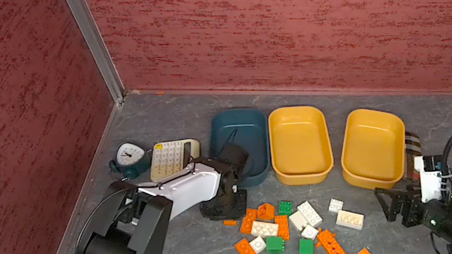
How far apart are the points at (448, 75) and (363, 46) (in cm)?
33.1
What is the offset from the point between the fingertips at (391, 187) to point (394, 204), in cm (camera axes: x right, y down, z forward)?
-2.4, 1.9, -9.9
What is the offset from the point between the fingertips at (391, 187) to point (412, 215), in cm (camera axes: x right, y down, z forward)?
1.2, 4.1, -9.7
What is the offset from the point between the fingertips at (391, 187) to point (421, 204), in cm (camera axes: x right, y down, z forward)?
3.0, 1.9, -10.1
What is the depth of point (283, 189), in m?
1.013
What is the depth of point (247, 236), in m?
0.920
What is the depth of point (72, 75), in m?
1.022
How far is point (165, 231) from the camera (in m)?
0.521
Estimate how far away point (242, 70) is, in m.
1.204
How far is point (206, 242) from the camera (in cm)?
91.5
